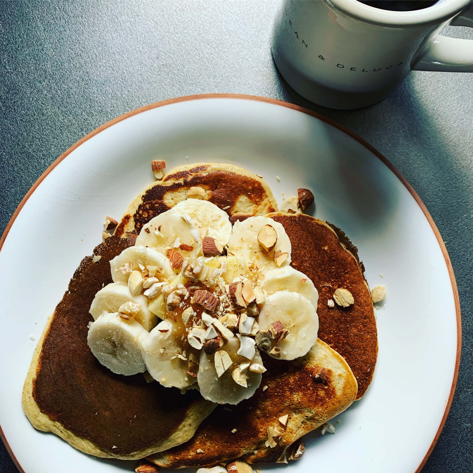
**Question:** Work out how far the almond piece at pixel (267, 238) is from the camera's viewpoint.
**Answer:** 0.276 meters

**Question:** Work out how far the banana slice at pixel (291, 322) is from the camera's viewpoint.
**Answer:** 0.268 meters

**Question:** Work out how far the golden brown pancake at pixel (99, 389) is from the camera's viewpoint.
**Answer:** 0.286 meters

**Question:** Work out how far the stack of pancakes at pixel (190, 416) is from the camera's viewpoint.
**Answer:** 0.282 meters

**Question:** Work out how far the spot at pixel (286, 190) is from the camera's viewpoint.
**Answer:** 0.320 meters

**Question:** Work out how far the spot at pixel (413, 360) is from the camera's viewpoint.
**Answer:** 0.302 meters

**Question:** Camera distance of the spot at pixel (52, 299)?
**Answer:** 0.308 meters

